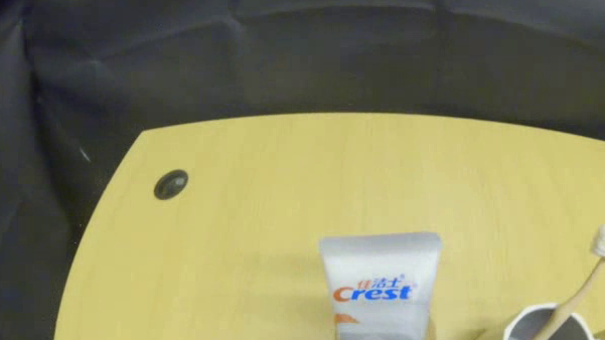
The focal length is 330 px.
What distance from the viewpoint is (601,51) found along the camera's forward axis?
322 mm

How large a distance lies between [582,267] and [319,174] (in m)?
0.35

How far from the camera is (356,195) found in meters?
0.37

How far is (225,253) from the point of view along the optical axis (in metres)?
0.34

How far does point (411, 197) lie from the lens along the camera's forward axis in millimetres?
360

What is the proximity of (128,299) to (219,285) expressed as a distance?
0.13 m

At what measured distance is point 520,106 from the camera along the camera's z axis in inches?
17.99

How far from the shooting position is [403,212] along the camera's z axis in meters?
0.34

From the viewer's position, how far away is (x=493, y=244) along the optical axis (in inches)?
11.52

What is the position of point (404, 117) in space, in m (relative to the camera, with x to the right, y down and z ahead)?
(0.152, -0.098, 0.481)

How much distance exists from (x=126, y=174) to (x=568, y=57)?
0.74 metres

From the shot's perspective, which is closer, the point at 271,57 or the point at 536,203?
the point at 536,203

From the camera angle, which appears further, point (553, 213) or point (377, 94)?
point (377, 94)

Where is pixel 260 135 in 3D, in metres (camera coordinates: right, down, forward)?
(-0.066, -0.062, 0.493)

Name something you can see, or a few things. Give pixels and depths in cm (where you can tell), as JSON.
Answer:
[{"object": "white toothpaste tube", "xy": [381, 301], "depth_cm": 8.3}, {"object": "light wooden desktop", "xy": [232, 281], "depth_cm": 31.3}, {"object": "round coaster", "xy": [430, 339]}, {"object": "pale toothbrush", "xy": [579, 291]}]

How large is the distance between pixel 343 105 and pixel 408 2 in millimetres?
230

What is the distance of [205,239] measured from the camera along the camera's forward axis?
1.177 feet
